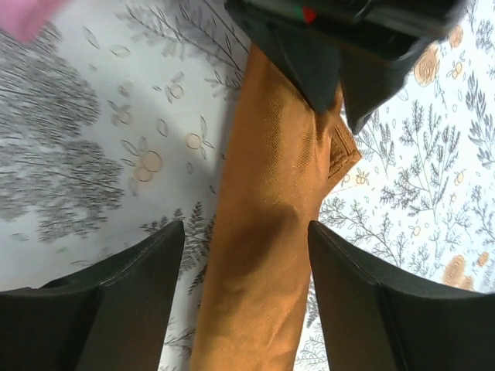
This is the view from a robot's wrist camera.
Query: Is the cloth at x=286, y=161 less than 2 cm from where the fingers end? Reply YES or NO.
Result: NO.
